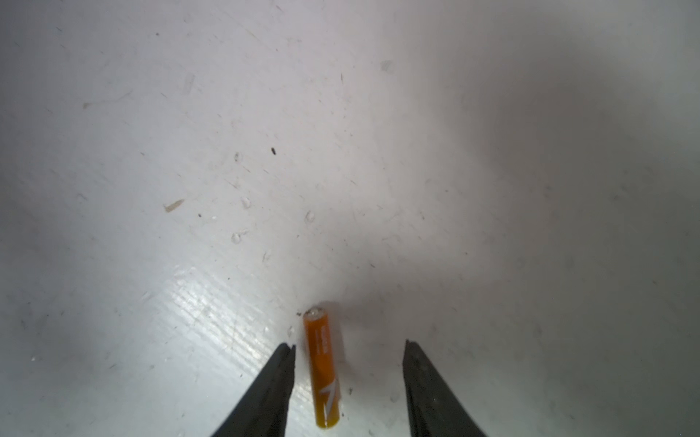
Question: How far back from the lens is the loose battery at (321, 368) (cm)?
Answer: That's 10.0 centimeters.

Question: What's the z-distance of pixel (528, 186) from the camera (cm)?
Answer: Somewhere near 11.4 centimeters.

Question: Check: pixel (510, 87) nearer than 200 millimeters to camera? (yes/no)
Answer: Yes.

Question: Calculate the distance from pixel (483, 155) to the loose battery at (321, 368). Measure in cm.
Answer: Somewhere around 11.2 centimeters.

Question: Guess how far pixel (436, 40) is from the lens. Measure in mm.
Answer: The camera is 110 millimeters from pixel (436, 40).

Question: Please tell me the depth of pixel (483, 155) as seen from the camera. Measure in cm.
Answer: The depth is 11.2 centimeters.

